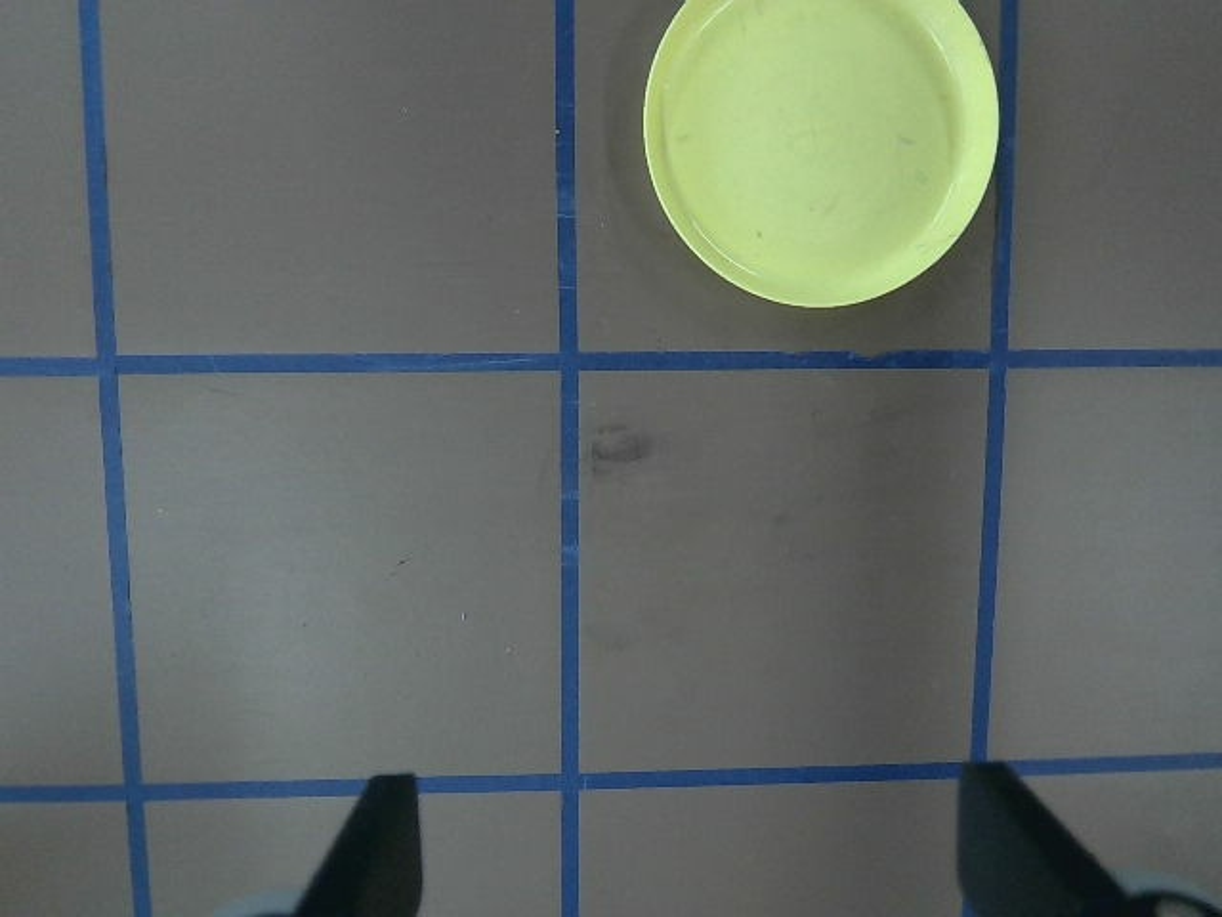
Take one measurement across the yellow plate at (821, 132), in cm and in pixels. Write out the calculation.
Real size ≈ 18.3 cm
Edges: (646, 153), (993, 153)
Size in pixels = 993 - 646 = 347 px
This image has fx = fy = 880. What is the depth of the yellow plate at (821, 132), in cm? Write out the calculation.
Distance from the camera = focal length × real size / size in pixels = 880 × 18.3 / 347 = 46.4 cm
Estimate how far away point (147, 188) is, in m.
0.459
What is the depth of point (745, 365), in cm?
48.5
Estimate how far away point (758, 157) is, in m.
0.469
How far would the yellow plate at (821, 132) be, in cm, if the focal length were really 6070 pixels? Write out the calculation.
Distance from the camera = focal length × real size / size in pixels = 6070 × 18.3 / 347 = 320.1 cm
